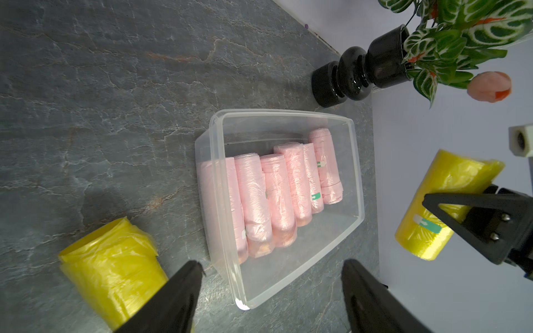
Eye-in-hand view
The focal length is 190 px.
To bring the fingertips to the black vase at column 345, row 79, the gripper must move 0.16 meters to the right, 0.06 meters up and 0.36 meters forward.
The lateral move that lines the hand up with the yellow roll at column 110, row 264 is 0.13 meters to the left.
The approach-axis offset between the TCP and the yellow roll at column 110, row 264 is 0.04 meters.
Right now, the pink roll at column 273, row 162 is 0.19 meters from the gripper tips.
